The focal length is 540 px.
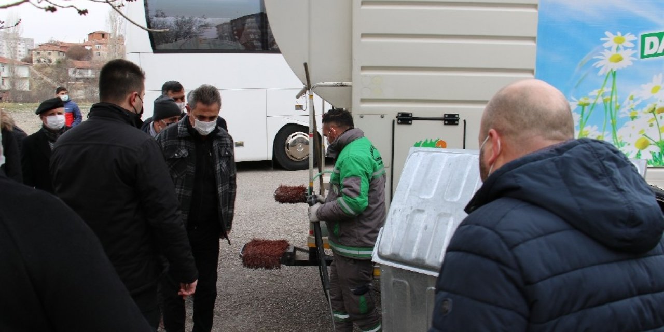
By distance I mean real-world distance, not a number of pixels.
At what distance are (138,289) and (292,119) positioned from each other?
8.70m

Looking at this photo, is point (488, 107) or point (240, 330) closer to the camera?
point (488, 107)

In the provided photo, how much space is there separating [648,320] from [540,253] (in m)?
0.31

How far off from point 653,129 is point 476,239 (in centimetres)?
340

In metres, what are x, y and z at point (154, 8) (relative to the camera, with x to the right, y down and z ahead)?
(-3.27, -2.91, 9.93)

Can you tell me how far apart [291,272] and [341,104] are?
95.4 inches

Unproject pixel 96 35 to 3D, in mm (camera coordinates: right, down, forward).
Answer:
(-1625, -905, 3725)

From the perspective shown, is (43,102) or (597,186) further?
(43,102)

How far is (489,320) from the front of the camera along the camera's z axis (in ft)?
3.70

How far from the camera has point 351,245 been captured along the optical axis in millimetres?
3576

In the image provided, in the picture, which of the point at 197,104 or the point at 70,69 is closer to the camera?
the point at 197,104

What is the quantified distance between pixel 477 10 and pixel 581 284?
2.89 meters

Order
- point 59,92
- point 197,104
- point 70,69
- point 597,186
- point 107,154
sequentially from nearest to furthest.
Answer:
point 597,186 < point 107,154 < point 197,104 < point 59,92 < point 70,69

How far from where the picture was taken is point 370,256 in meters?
3.57

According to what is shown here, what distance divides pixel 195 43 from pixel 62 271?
9.90m

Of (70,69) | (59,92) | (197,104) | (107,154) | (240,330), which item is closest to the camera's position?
(107,154)

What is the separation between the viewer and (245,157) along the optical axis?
1120 cm

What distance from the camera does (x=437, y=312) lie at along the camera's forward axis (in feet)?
4.03

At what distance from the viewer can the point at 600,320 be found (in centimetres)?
116

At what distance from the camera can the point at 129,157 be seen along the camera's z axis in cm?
258

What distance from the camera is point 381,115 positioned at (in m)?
3.78

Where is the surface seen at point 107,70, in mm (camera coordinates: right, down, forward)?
(-1142, -487, 2746)

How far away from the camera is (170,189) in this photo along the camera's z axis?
273cm
